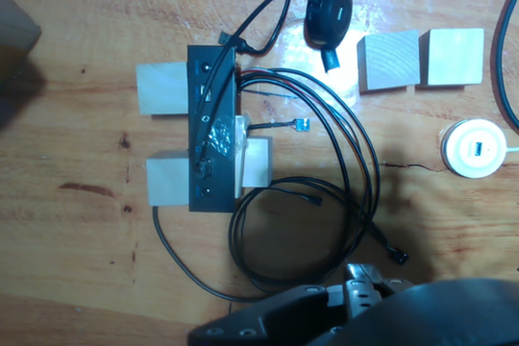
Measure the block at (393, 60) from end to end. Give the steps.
Physical span ≈ 5.4 cm
Edge pixels: (359, 64), (418, 58)
Apparent span = √((418 − 359)² + (64 − 58)²) = 59 px
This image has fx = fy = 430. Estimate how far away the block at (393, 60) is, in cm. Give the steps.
Depth = focal length × physical span ÷ apparent span = 430 × 5.4 ÷ 59 = 39.4 cm
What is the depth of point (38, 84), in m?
0.469
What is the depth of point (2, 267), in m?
0.502
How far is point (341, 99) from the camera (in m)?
0.457
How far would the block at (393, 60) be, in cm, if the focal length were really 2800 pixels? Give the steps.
Depth = focal length × physical span ÷ apparent span = 2800 × 5.4 ÷ 59 = 256.3 cm
